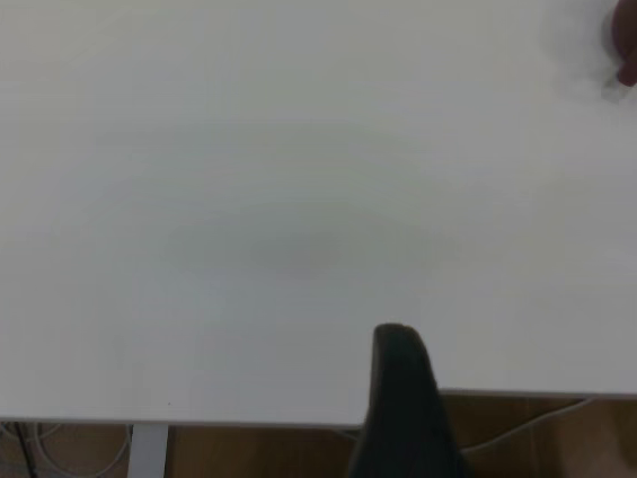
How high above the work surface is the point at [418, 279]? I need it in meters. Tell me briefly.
Relative to the work surface, the height of the point at [418, 279] is 0.000 metres.
